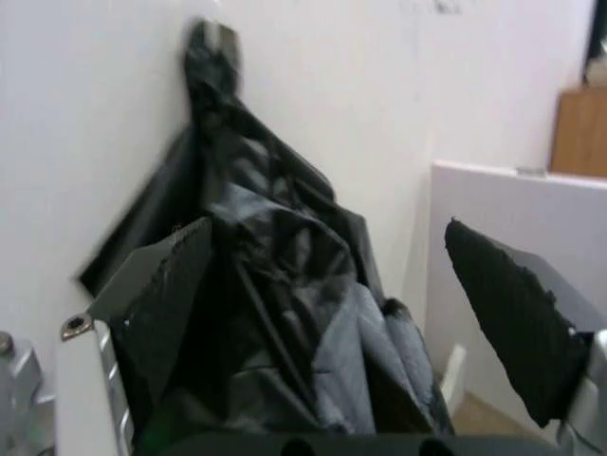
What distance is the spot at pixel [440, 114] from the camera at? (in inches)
27.1 inches
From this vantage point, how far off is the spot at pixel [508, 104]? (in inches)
37.2 inches
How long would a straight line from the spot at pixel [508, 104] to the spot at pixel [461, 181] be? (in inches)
19.1 inches
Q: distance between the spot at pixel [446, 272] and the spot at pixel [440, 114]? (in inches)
10.5 inches
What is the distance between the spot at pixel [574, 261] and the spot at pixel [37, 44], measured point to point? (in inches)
29.2 inches
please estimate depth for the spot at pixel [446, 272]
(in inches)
27.9 inches
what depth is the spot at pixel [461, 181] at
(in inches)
25.0 inches
